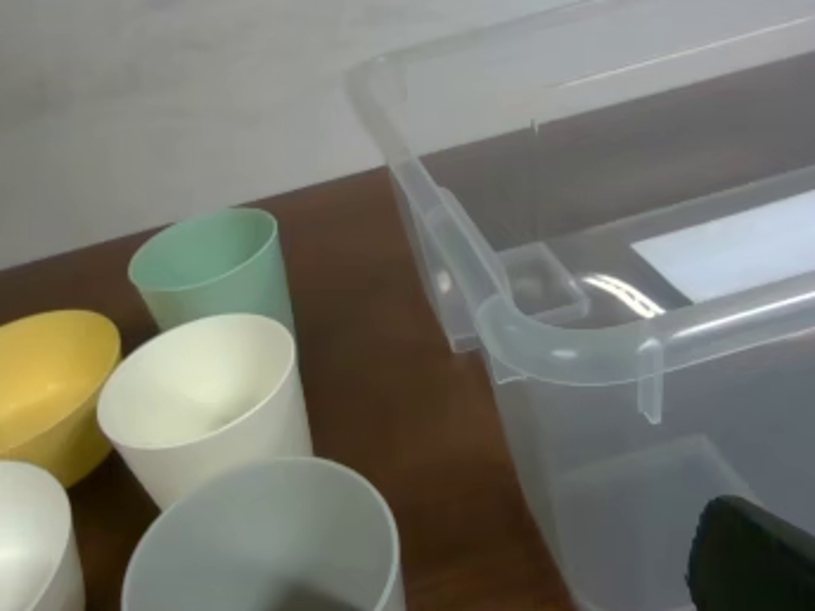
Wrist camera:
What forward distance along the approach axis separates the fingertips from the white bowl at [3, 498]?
18.0 centimeters.
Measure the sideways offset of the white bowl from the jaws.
14.1 centimeters to the left.
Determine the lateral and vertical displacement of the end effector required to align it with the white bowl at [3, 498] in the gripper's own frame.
14.1 centimeters to the left, then 15.8 centimeters down.
